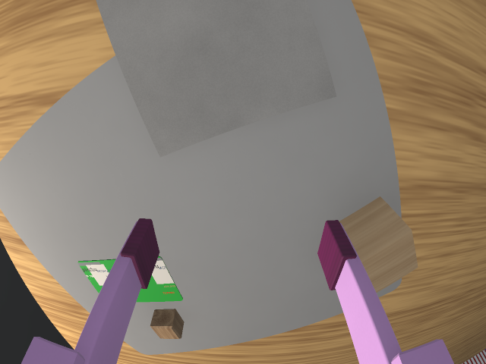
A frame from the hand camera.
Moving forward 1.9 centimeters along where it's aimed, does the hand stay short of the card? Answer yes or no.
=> Yes
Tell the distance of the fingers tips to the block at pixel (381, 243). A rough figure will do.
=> 9 centimeters
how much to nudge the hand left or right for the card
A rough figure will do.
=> Left 7 centimeters
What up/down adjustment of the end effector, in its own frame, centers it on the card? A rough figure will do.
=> Down 9 centimeters
